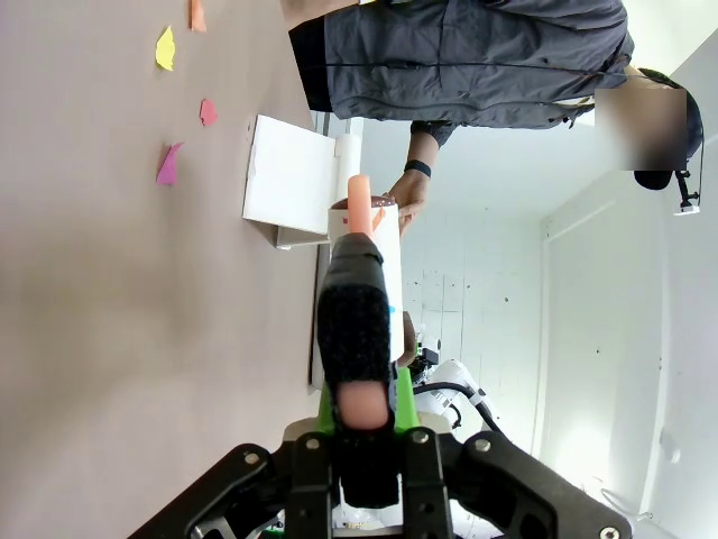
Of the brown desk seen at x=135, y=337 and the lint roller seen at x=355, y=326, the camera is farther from the brown desk.
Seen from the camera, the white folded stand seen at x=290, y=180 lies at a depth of 35.9 cm.
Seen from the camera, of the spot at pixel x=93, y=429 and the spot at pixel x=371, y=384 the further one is the spot at pixel x=93, y=429.
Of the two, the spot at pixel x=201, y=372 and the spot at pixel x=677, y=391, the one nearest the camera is the spot at pixel x=201, y=372.
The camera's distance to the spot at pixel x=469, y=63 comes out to 58.9 cm.
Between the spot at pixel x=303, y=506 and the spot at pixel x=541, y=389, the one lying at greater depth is the spot at pixel x=541, y=389.
